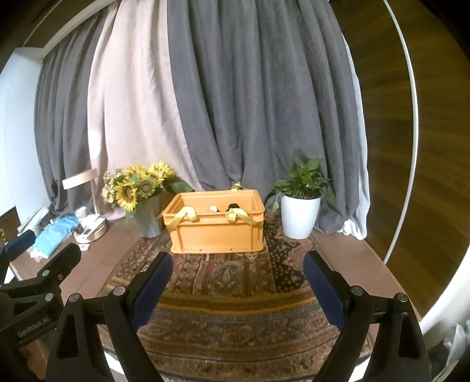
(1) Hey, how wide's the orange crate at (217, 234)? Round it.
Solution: around 28 cm
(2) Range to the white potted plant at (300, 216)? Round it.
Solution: around 56 cm
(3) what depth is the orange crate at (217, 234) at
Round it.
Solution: around 52 cm
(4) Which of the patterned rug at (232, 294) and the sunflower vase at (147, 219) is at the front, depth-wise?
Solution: the patterned rug
